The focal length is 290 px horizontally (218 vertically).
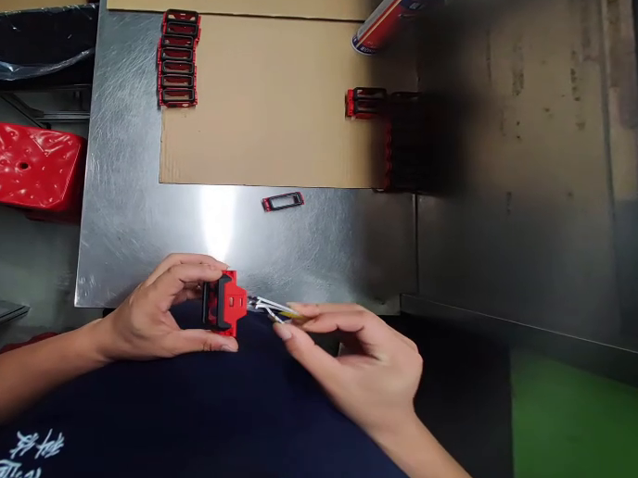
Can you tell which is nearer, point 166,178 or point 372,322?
point 372,322

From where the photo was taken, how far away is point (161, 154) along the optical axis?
0.429 m

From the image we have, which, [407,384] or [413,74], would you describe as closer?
[407,384]

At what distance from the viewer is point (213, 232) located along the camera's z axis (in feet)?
1.559

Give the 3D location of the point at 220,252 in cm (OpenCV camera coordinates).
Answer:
(-15.3, 3.3, 48.0)

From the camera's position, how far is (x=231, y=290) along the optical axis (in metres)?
0.227

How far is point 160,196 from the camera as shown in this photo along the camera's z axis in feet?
1.413

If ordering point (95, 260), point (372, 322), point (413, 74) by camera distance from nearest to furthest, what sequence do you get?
point (372, 322) < point (95, 260) < point (413, 74)

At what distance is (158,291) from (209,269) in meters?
0.045

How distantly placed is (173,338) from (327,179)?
1.418ft

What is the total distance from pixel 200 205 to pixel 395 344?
35.5 centimetres

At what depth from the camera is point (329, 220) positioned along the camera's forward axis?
561mm

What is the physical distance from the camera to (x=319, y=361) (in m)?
0.242

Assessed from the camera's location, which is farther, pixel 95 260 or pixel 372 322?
pixel 95 260

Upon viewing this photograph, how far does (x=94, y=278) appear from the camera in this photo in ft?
1.314

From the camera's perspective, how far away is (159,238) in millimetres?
435

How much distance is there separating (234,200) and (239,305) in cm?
30.7

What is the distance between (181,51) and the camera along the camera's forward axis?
0.420 meters

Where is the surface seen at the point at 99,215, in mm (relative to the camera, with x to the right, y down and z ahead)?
(-343, -47, 395)

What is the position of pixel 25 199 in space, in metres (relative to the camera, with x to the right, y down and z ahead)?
(-0.768, -0.137, 0.571)

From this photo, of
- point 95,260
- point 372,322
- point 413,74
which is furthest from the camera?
point 413,74

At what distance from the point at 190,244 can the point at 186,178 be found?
149 millimetres

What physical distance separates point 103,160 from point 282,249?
36.9cm
